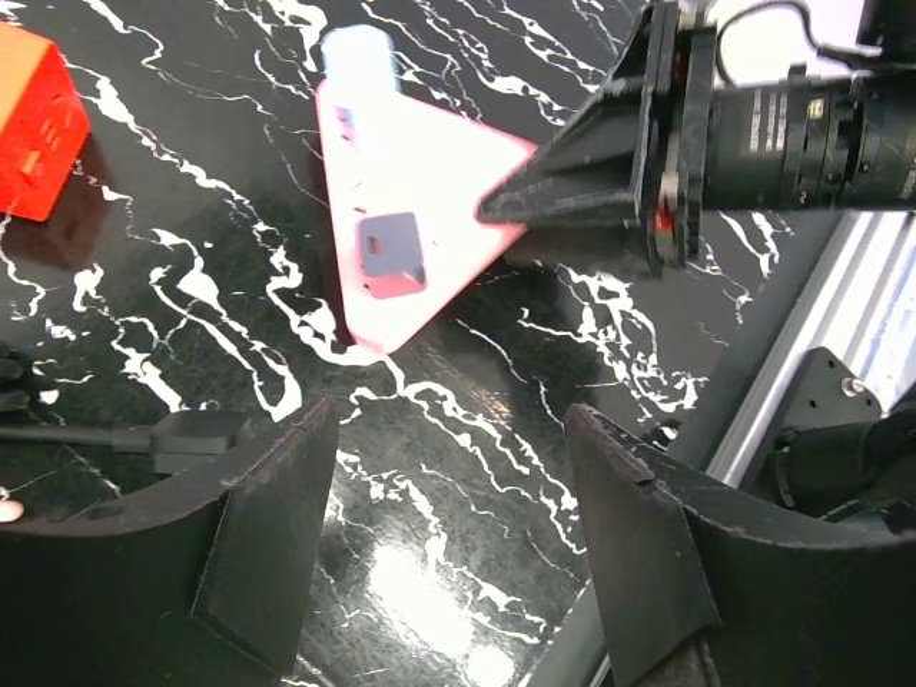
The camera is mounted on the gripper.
If the gripper were moved to the right, would it end up farther from the red cube at (43, 115)? Write 1 for yes and 0 for no.
Answer:
1
is the pink triangular block at (447, 158) over 1 centimetre off the gripper axis? Write 1 for yes and 0 for no.
Answer:
1
gripper goes 8.6 centimetres forward, fingertips past the pink triangular block at (447, 158)? Write 1 for yes and 0 for no.
Answer:
0
